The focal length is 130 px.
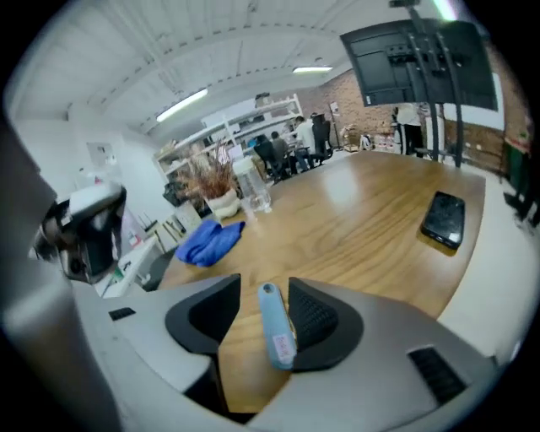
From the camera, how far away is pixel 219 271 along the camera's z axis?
0.245m

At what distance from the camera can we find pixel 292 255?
8.54 inches

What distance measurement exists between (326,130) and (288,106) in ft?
5.801

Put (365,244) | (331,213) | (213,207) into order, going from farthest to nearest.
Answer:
(213,207) > (331,213) > (365,244)

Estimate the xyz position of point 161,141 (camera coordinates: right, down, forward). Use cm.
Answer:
(-286.8, -195.7, 252.8)

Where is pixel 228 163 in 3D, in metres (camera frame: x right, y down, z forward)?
(-0.133, -0.168, 0.392)

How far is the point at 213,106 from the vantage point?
2553mm

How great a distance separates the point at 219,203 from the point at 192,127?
12.093 feet

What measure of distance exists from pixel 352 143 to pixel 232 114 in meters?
3.561

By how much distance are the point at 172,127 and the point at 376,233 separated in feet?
13.773

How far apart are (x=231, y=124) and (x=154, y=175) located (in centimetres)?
228.3

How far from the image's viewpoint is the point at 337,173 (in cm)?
43.5

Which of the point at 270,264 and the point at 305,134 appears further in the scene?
the point at 305,134

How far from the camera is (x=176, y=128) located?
99.32 inches

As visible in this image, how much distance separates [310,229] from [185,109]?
401.4cm

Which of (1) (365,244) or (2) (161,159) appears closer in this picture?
(1) (365,244)

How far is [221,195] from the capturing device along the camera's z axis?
412 mm

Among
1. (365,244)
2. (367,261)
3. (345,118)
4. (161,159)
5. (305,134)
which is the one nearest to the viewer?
(367,261)

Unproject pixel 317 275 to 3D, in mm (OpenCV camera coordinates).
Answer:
(71, 89, 168)

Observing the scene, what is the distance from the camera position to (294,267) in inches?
7.63

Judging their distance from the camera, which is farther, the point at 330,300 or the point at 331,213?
the point at 331,213

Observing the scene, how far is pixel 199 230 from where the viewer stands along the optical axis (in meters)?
0.334

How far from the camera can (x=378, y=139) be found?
2.410m
